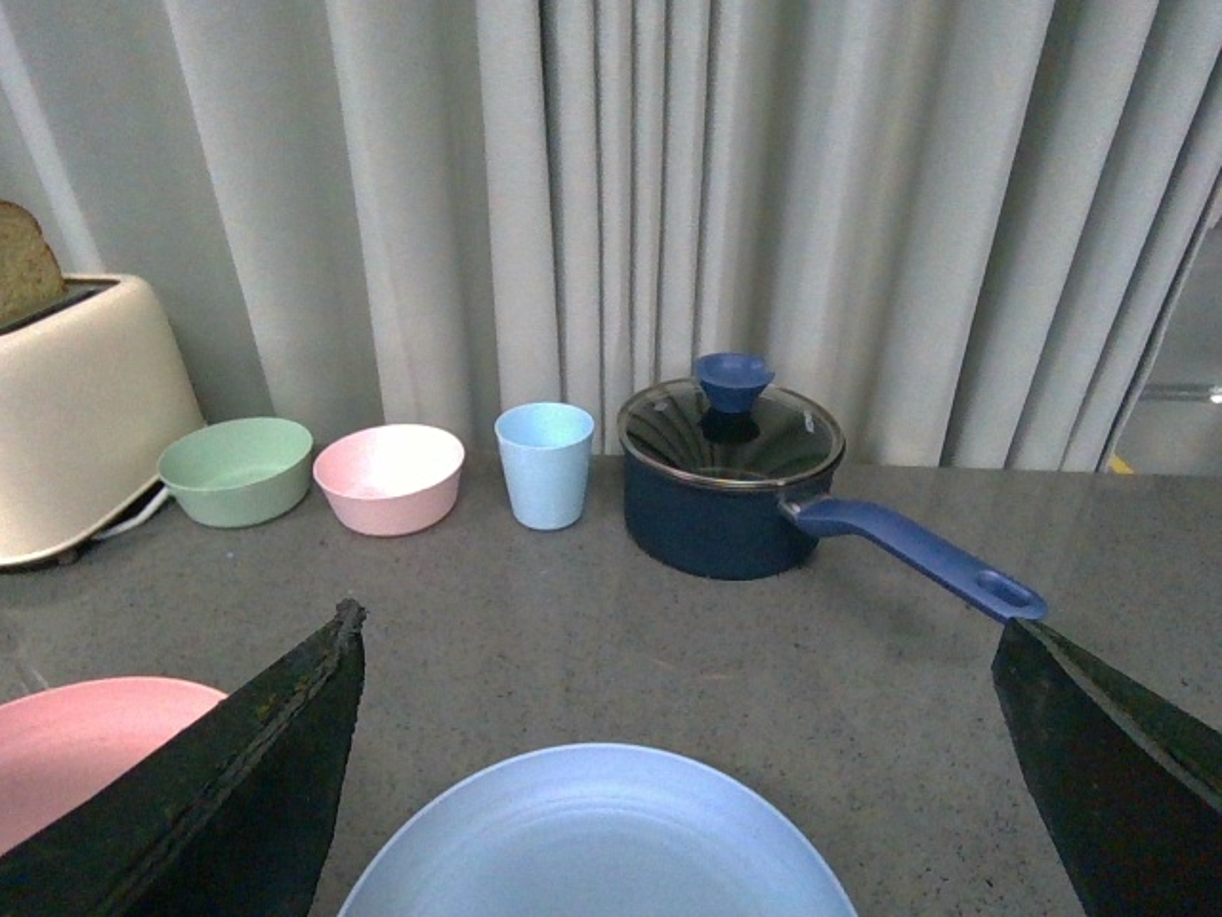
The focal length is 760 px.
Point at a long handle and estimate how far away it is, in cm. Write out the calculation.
Pixel: (825, 516)
Edges: (807, 502), (1045, 610)
Span in pixels = √((1045 - 807)² + (610 - 502)²) = 261 px
Physical span ≈ 15.7 cm
Depth = focal length × physical span / span in pixels = 760 × 15.7 / 261 = 45.7 cm
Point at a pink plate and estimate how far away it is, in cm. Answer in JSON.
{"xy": [69, 736], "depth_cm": 39.6}
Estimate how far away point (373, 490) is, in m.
0.651
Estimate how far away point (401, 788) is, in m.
0.397
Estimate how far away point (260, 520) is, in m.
0.605
